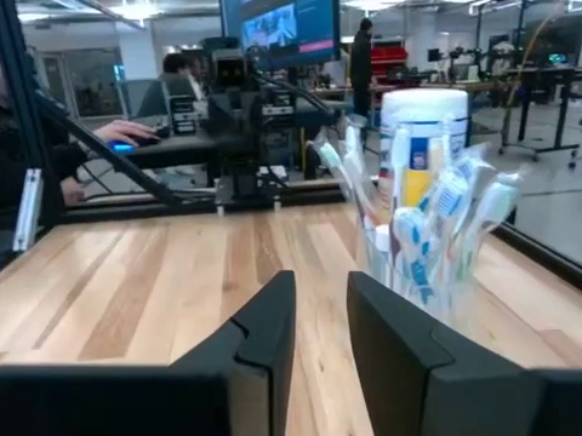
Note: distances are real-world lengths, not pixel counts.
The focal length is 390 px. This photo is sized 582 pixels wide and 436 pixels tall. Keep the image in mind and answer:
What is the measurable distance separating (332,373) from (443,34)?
532.1cm

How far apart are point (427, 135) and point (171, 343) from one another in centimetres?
37.8

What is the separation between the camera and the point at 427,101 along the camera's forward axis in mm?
479

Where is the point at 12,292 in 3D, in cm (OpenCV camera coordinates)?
(-35.6, 9.5, 49.1)

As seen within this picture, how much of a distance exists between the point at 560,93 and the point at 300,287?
5.476 meters

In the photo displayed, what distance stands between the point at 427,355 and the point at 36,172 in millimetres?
777

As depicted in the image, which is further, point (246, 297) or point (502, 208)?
point (246, 297)

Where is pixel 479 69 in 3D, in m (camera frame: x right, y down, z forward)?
(2.311, -1.822, 4.855)

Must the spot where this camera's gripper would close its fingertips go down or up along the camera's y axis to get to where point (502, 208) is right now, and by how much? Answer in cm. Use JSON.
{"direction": "up", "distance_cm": 2.5}

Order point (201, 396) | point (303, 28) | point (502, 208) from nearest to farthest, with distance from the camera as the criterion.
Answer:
point (201, 396) < point (502, 208) < point (303, 28)

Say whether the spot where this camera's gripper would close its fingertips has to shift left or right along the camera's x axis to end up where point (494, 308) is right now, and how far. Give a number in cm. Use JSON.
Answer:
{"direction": "right", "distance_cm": 20.8}

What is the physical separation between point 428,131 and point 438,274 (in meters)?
0.234

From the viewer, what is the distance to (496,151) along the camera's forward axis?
5010 mm

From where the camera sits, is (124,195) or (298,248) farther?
(124,195)

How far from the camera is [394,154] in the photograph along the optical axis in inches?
19.98

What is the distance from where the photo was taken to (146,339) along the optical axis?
39.2cm

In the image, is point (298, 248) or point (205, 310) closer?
point (205, 310)

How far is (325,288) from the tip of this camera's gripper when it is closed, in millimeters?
373

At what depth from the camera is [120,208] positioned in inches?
29.19

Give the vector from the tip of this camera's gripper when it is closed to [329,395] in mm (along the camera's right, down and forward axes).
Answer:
(22, 125, 208)

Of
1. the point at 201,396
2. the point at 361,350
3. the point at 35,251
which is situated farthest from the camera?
the point at 35,251

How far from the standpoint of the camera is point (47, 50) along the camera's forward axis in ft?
12.415

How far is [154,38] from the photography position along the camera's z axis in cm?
383.5

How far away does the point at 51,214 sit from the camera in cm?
71.1

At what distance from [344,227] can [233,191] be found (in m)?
0.241

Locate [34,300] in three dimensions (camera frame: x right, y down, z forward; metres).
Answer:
(-0.313, 0.101, 0.470)

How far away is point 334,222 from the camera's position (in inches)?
26.66
